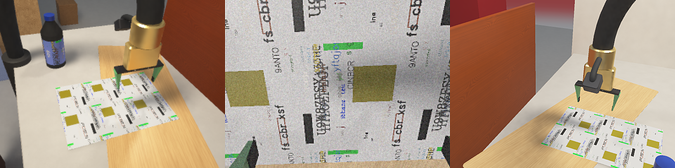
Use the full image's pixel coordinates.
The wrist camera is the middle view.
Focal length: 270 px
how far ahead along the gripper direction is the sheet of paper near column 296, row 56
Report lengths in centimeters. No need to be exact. 8 centimeters
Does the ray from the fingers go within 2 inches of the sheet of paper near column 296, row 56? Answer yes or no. yes
